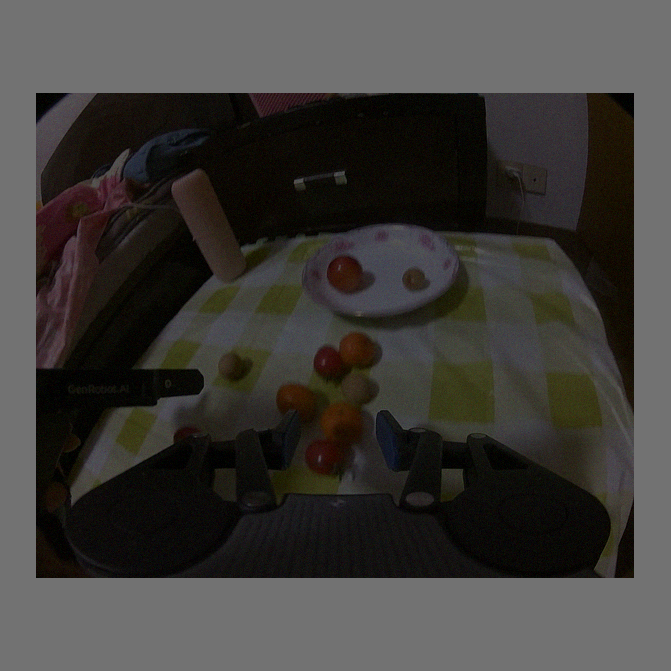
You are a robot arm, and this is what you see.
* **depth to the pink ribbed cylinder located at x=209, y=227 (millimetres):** 350
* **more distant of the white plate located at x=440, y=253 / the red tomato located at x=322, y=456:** white plate
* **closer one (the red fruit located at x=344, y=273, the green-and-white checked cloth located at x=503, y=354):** green-and-white checked cloth
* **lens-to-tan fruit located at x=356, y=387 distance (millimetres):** 227
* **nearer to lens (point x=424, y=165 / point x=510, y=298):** point x=510, y=298
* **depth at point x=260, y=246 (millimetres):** 485
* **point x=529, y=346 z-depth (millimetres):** 223
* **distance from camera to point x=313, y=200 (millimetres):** 447
